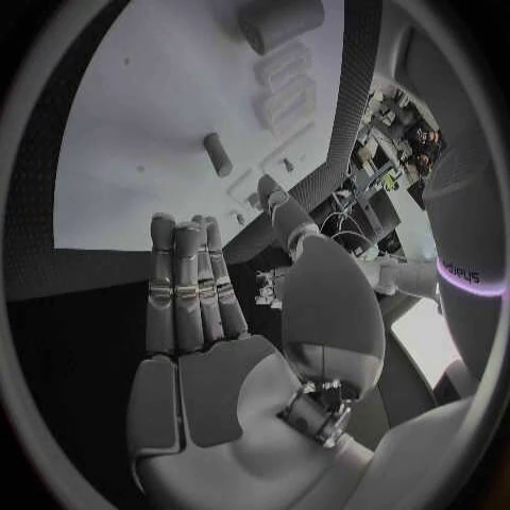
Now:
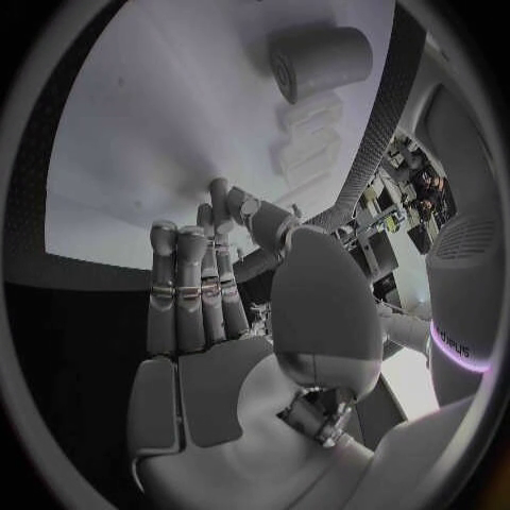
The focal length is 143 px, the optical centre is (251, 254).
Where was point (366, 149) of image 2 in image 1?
[346, 96]
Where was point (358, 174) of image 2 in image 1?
[344, 124]
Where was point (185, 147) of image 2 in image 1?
[180, 108]
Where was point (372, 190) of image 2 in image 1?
[366, 150]
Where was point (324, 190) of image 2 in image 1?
[312, 142]
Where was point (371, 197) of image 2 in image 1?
[366, 157]
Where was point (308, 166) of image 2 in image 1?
[291, 116]
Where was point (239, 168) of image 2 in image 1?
[228, 124]
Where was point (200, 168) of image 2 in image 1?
[194, 127]
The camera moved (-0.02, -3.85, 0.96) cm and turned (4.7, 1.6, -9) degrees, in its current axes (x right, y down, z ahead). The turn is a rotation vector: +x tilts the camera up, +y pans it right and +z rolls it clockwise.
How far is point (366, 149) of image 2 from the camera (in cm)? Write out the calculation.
In image 1: (346, 96)
Lens distortion: too large to triangulate
Depth by eye ≈ 17.1 cm
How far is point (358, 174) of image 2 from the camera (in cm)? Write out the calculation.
In image 1: (344, 124)
Lens distortion: too large to triangulate
Depth by eye ≈ 23.7 cm
